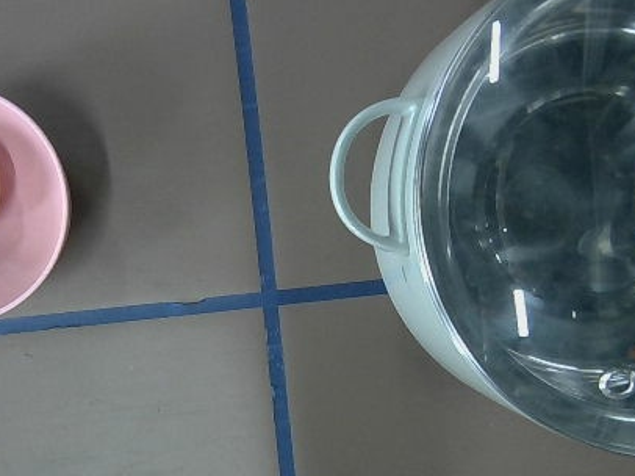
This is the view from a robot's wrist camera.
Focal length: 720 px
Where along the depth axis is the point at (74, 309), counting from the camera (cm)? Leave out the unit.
45.0
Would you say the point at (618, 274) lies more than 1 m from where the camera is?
nope
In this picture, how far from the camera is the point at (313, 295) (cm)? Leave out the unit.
46.0
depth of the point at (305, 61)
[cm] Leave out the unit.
45.7
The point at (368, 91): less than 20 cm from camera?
nope
